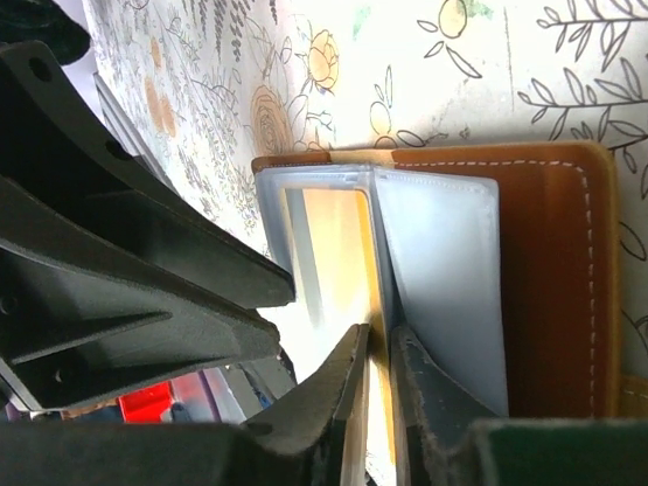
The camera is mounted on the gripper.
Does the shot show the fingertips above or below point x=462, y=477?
above
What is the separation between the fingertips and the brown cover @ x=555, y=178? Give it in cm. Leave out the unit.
7.8
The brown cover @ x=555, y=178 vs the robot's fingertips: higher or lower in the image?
higher
